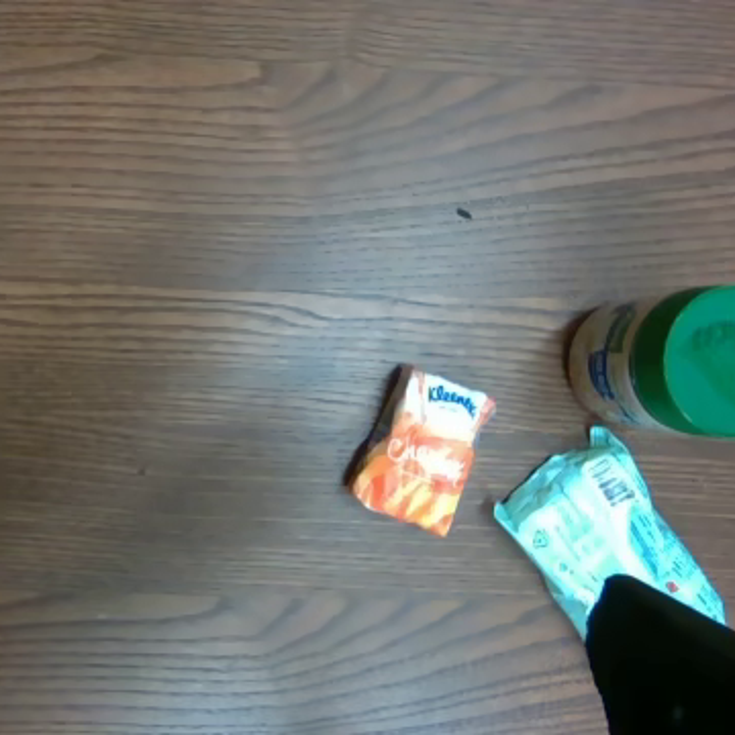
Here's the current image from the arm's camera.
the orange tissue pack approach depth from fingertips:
20.4 centimeters
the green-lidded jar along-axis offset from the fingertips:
18.0 centimeters
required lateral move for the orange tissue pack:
right
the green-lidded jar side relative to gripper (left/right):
right
